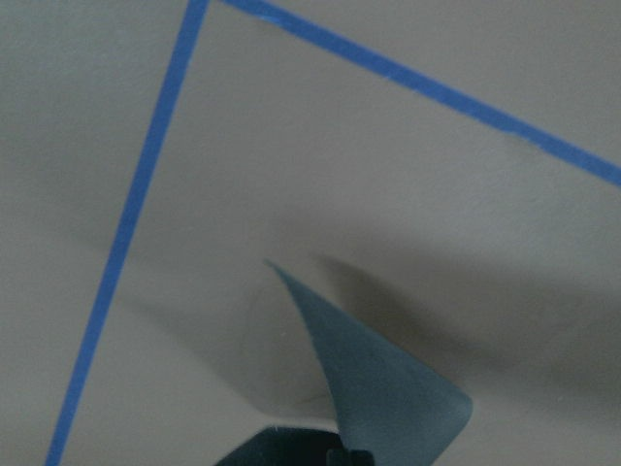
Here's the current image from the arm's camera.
Need depth of the surface at [123, 443] from the camera. No need to be exact.

approximately 12 in

Quick one: depth of the surface at [168, 437]? No need to be exact.

approximately 12 in

For this image, determine the depth of the surface at [597, 176]. No need to be exact.

approximately 10 in

Which of the surface at [418, 144] or the surface at [157, 390] is the shorter distance from the camera?

the surface at [418, 144]

distance from camera to the surface at [452, 294]? No need to be exact.

approximately 11 in

Estimate how far from the lens the surface at [42, 203] is. No need to be exact.

approximately 11 in

